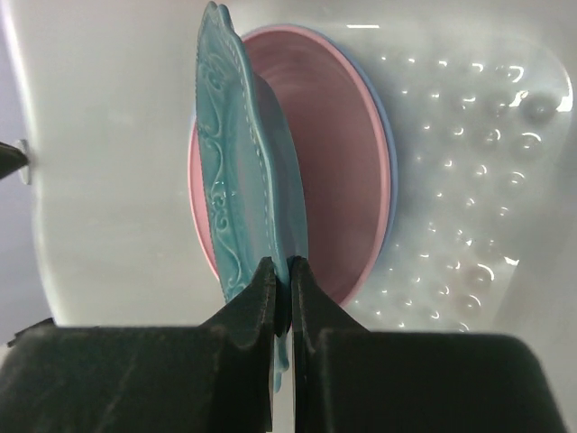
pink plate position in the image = <334, 162>
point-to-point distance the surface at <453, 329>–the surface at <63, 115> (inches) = 12.0
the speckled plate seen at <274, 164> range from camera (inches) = Not visible.
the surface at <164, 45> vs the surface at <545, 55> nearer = surface at <545, 55>
